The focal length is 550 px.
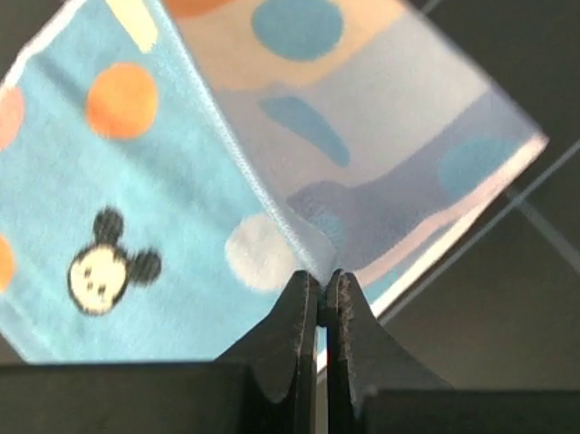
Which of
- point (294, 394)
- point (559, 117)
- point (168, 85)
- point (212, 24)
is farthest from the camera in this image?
point (168, 85)

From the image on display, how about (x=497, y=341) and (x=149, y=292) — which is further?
(x=149, y=292)

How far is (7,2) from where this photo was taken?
1.146ft

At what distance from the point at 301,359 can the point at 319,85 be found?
228mm

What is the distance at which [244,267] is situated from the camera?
309 mm

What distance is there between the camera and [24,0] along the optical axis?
347 mm

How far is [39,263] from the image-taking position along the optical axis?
0.34m

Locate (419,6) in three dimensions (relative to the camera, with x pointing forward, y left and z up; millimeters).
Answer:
(293, -71, 115)

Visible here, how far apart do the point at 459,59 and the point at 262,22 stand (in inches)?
4.28

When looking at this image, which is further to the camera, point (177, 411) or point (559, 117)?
point (559, 117)

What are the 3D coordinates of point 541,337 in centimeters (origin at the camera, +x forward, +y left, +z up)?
(27.4, -13.2, -6.3)

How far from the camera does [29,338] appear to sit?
0.34m

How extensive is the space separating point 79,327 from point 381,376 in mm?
292

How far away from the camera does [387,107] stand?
287 mm

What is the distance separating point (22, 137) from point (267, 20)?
168 millimetres

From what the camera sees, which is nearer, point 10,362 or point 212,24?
point 212,24

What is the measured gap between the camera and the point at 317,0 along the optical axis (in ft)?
0.97

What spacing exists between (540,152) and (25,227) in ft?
0.99

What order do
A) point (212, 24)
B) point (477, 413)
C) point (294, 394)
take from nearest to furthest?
point (477, 413) → point (294, 394) → point (212, 24)

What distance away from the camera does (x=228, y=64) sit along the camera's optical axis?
0.30m

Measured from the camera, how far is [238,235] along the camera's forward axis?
0.31 m

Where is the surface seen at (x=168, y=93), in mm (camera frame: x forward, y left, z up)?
(324, 70, 72)

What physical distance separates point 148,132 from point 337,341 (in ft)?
0.84
